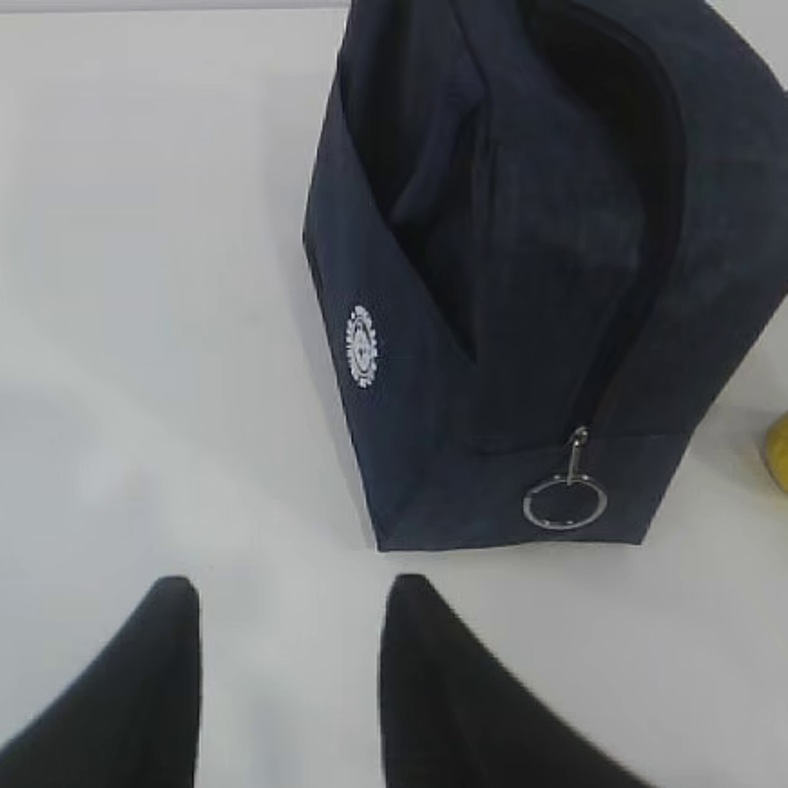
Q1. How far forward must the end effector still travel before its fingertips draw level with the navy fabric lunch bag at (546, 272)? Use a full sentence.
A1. For the fingertips to be even with the navy fabric lunch bag at (546, 272), the arm must advance 6.3 in.

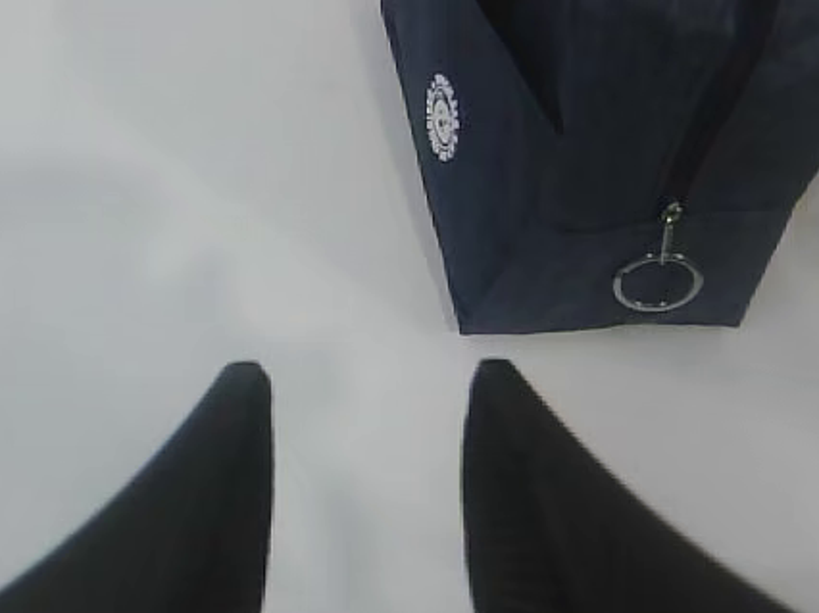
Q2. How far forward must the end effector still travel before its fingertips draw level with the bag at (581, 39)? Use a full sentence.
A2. For the fingertips to be even with the bag at (581, 39), the arm must advance 6.4 in.

